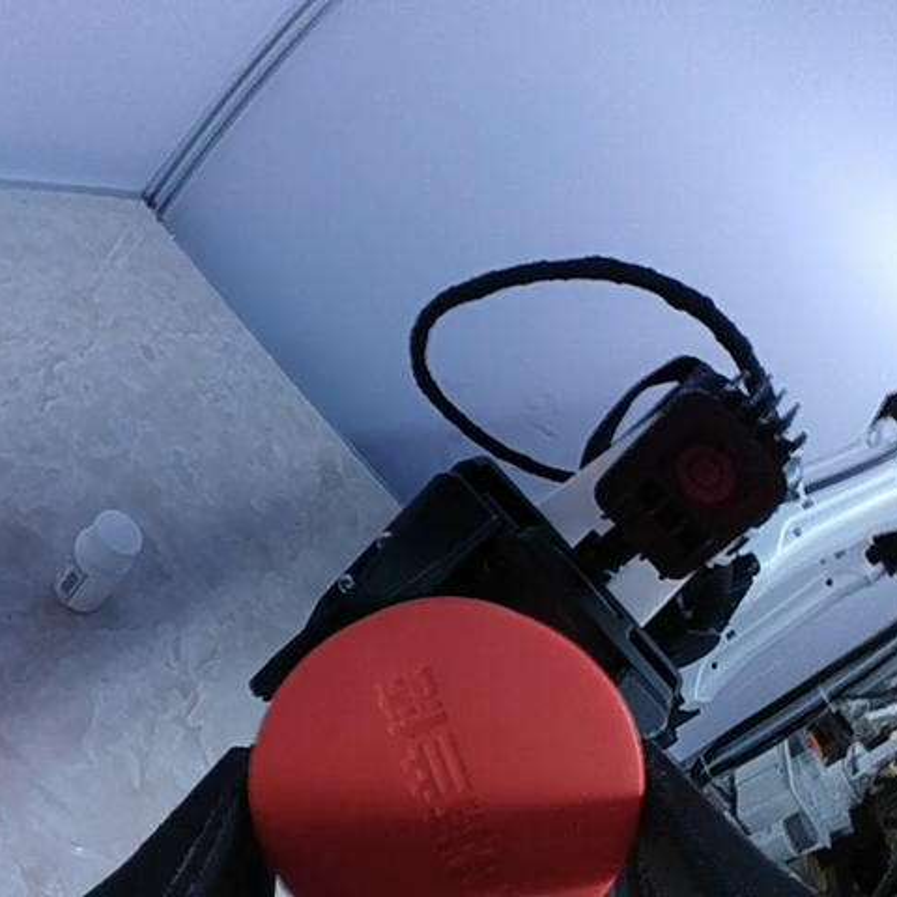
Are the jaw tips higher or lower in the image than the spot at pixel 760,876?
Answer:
Higher
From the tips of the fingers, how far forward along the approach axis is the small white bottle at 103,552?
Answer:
193 millimetres
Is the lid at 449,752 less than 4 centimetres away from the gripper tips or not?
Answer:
Yes
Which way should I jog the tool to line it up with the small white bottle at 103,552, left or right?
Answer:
Left
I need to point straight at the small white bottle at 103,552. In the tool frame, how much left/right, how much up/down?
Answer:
Left 169 millimetres; down 96 millimetres
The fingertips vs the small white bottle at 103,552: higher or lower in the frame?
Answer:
Lower
